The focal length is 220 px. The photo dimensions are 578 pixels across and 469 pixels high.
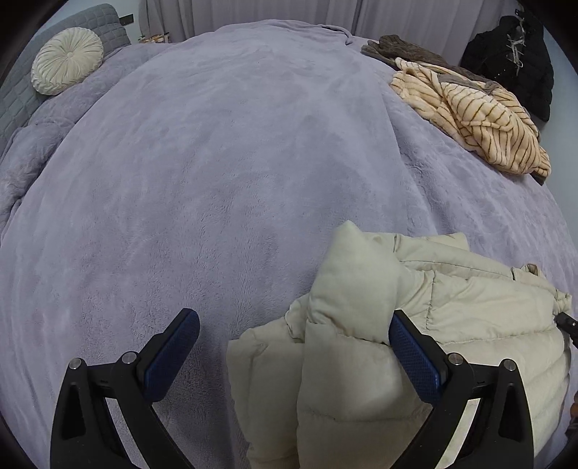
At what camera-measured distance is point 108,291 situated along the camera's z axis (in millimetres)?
129

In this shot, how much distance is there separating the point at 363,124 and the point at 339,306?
0.229 meters

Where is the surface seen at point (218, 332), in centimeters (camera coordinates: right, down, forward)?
(-4.6, 5.5, 12.8)

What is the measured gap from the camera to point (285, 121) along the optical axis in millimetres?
218

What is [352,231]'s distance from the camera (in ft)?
0.391

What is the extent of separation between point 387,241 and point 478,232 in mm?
160

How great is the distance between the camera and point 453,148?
277 mm

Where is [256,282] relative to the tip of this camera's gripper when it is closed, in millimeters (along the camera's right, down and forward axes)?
(-22, -11, 14)

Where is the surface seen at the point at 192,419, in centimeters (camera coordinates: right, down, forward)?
(-6.3, 11.1, 9.9)

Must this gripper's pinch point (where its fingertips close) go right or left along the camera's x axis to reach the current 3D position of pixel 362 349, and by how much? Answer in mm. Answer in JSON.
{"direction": "right", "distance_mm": 36}

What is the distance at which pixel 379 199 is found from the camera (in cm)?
18.5

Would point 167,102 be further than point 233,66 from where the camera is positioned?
No

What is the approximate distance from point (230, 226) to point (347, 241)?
3.44 inches

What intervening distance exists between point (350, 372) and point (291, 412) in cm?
3.8

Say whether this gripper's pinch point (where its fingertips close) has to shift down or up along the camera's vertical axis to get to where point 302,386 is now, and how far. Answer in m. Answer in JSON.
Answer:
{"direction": "down", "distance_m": 0.037}

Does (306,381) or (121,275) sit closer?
(306,381)

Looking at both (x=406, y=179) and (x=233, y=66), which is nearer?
(x=406, y=179)

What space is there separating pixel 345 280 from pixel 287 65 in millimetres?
392

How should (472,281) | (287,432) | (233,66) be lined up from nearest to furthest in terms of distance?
(287,432) → (472,281) → (233,66)

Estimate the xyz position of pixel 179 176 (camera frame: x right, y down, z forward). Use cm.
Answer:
(-10.0, -6.2, 17.5)

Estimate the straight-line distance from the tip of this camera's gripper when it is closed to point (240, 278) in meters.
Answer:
0.039

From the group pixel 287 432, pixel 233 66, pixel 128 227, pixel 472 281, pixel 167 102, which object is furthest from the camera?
pixel 233 66

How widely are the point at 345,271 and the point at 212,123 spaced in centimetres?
21.3

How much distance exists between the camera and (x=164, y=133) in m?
0.203

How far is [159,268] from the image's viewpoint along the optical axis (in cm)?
14.1

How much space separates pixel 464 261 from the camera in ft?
0.410

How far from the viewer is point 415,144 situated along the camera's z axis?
0.240 m
